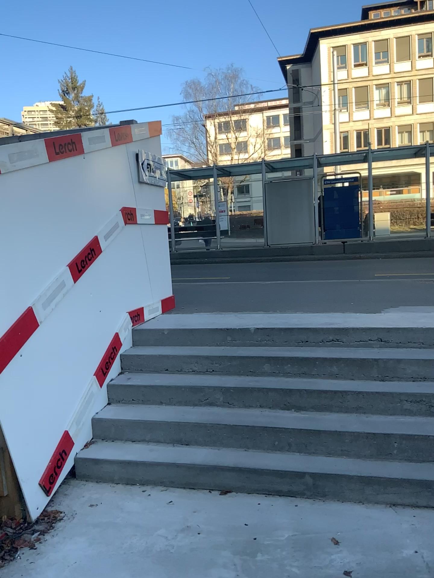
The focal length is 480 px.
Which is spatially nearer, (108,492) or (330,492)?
(330,492)

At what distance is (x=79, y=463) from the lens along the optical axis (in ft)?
10.9

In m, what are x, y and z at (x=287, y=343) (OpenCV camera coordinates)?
(0.59, 0.50, 3.98)

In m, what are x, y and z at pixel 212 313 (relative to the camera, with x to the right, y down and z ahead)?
(-0.03, 0.30, 4.60)

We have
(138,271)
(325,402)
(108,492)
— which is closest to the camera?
(108,492)

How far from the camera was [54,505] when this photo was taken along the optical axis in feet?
9.73

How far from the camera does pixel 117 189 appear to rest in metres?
4.37

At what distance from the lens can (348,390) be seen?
3.41 meters

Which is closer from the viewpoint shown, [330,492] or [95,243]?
[330,492]

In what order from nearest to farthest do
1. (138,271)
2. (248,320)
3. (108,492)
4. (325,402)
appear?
1. (108,492)
2. (325,402)
3. (248,320)
4. (138,271)

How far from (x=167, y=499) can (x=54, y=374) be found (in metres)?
1.09

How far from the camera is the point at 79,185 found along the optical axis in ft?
11.9

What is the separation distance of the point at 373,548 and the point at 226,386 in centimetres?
151

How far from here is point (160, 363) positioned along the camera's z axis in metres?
3.97

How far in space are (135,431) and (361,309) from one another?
2215 millimetres

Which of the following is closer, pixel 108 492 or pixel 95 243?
pixel 108 492

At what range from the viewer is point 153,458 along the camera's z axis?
3.22 metres

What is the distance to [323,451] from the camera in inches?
124

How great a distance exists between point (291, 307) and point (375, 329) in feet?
3.10

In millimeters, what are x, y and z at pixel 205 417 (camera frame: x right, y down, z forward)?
(-74, 970, 3449)

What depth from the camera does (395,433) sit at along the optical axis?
122 inches

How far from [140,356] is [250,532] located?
181cm

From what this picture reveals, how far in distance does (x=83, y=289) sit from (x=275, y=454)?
6.01ft
